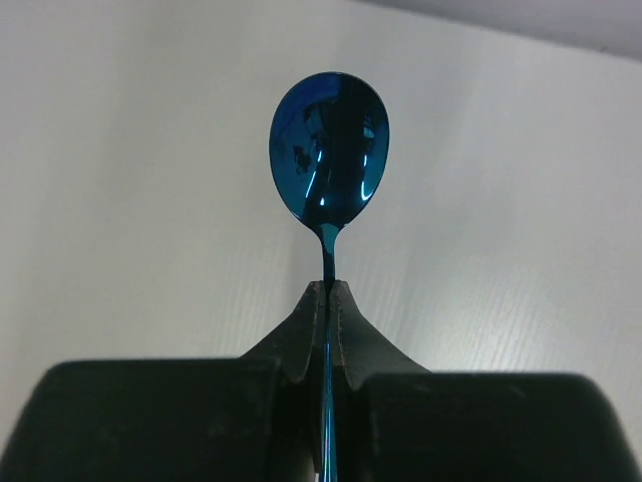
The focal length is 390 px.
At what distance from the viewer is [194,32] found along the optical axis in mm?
221

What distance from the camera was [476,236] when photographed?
0.698 feet

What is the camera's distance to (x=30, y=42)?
23.2 centimetres

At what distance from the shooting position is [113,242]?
0.236 m

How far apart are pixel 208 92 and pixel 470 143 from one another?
0.149 meters

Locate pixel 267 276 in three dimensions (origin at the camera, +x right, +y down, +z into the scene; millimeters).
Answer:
(-34, 20, 227)

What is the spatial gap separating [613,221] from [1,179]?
357 mm

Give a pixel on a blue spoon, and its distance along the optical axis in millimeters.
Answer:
(329, 151), 126 millimeters

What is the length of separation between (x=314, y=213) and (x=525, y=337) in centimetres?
15.3

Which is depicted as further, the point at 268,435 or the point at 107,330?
the point at 107,330

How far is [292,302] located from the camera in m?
0.227

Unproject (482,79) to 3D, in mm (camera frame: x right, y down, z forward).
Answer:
(83, -86, 206)

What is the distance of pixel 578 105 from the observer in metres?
0.202

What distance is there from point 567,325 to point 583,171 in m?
0.083

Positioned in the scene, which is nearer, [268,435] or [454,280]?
[268,435]

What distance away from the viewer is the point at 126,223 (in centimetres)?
23.4

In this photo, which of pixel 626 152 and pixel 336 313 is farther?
pixel 626 152

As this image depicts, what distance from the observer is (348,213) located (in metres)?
0.132
